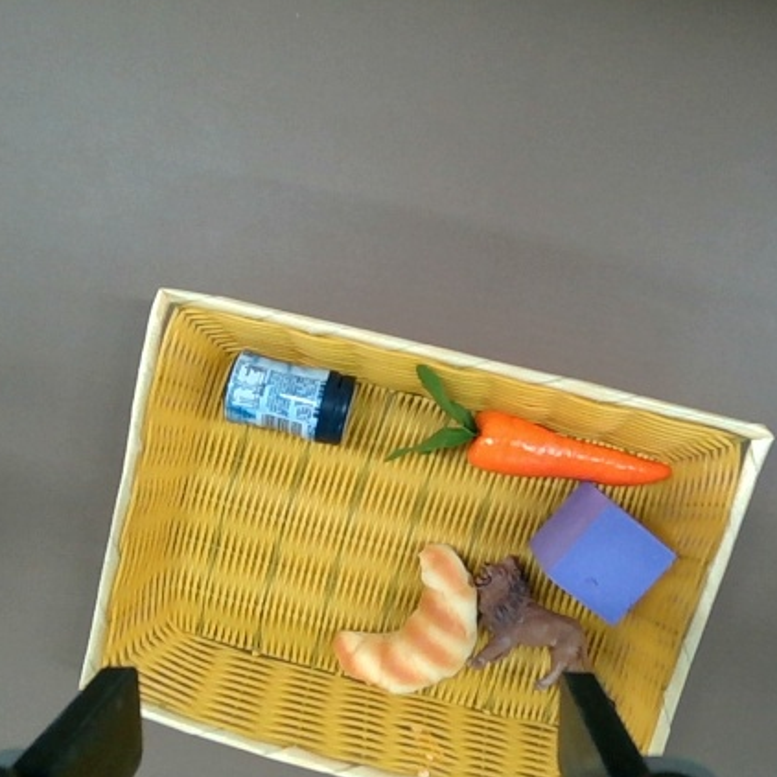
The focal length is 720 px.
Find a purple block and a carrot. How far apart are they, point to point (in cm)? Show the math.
Purple block: at (590, 545), depth ~ 44.3 cm
Carrot: at (507, 444), depth ~ 46.3 cm
Gap across the image ~ 7.9 cm
Depth gap = 46.3 - 44.3 = 2.0 cm
Straight-line distance = sqrt(gap across the image**2 + depth gap**2) = sqrt(7.9**2 + 2.0**2) = 8.1 cm
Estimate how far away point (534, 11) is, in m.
0.461
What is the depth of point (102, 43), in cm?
47.2
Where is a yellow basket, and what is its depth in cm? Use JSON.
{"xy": [258, 544], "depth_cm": 51.6}
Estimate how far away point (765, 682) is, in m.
0.519
